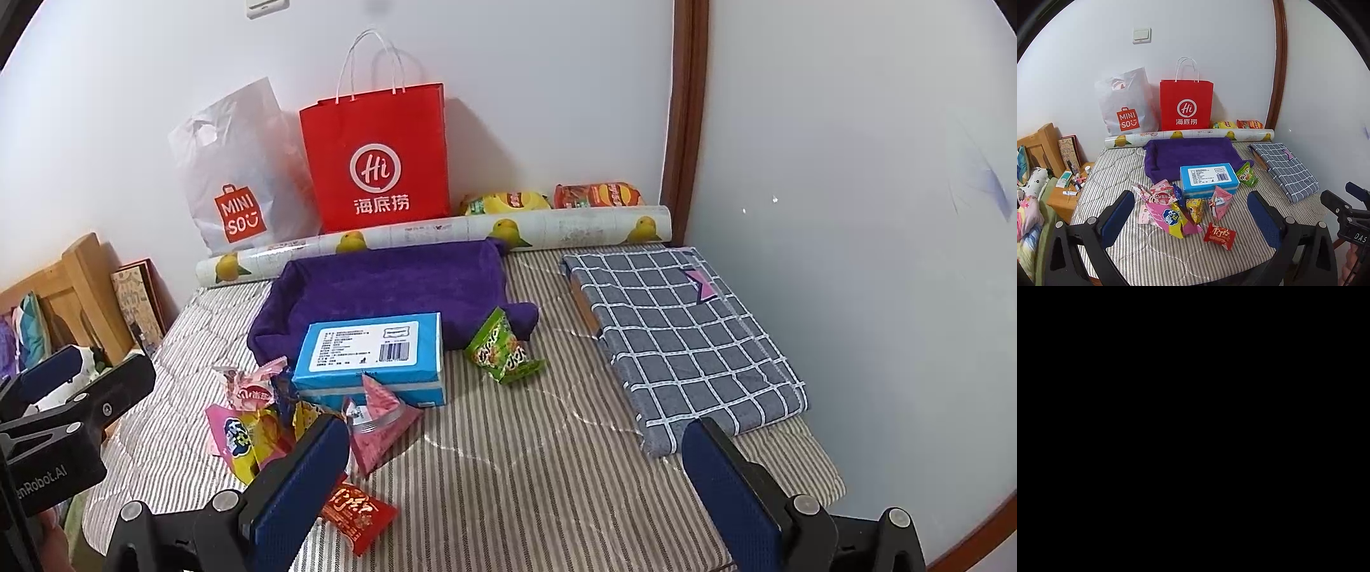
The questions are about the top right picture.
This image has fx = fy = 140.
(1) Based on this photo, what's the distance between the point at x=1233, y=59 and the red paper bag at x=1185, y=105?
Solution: about 387 mm
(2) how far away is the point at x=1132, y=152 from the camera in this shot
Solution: about 543 mm
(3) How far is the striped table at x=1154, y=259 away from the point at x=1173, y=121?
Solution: about 529 mm
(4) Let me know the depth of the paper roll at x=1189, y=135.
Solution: about 583 mm
